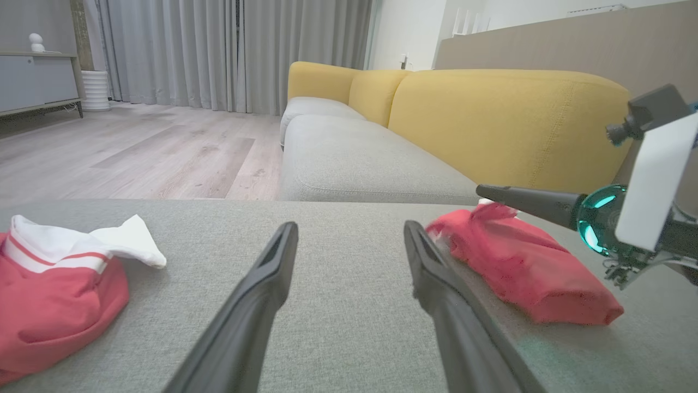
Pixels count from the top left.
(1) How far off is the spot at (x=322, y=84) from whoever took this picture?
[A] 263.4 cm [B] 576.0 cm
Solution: [A]
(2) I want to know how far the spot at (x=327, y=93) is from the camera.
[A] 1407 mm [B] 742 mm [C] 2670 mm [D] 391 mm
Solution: [C]
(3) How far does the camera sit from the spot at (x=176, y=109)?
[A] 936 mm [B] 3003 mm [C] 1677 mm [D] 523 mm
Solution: [B]
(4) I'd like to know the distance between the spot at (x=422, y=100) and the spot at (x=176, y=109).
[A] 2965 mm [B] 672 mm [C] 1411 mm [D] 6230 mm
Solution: [A]
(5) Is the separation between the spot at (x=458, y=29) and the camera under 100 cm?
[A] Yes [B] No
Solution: [B]
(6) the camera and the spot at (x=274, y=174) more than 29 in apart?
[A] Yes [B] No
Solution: [A]
